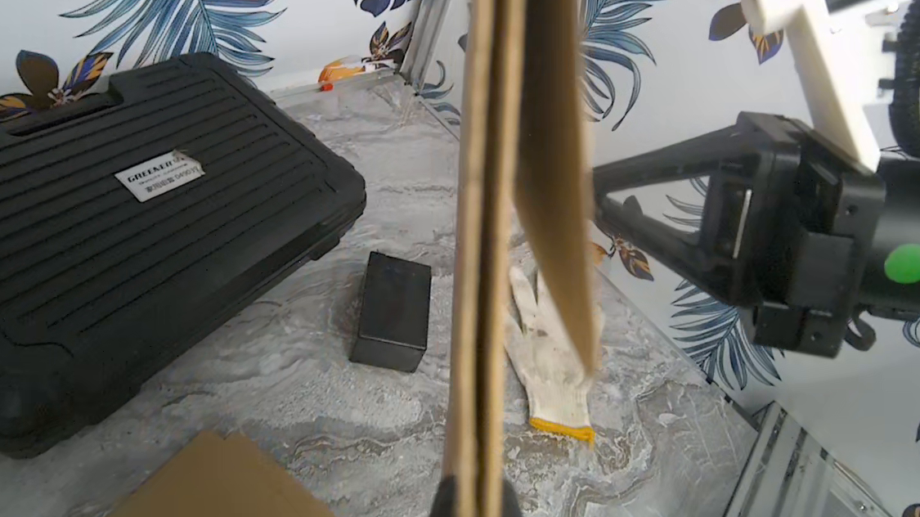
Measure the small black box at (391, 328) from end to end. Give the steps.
Physical size ≈ 10.7 cm
Endpoints: (385, 366), (404, 260)
Apparent size = √((404 − 385)² + (366 − 260)²) = 108 px
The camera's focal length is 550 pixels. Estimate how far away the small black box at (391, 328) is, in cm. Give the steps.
Depth = focal length × physical size ÷ apparent size = 550 × 10.7 ÷ 108 = 54.5 cm
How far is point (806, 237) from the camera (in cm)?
21.2
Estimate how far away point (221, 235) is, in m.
0.495
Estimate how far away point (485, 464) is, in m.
0.075
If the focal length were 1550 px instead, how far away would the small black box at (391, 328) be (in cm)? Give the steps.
Depth = focal length × physical size ÷ apparent size = 1550 × 10.7 ÷ 108 = 153.6 cm
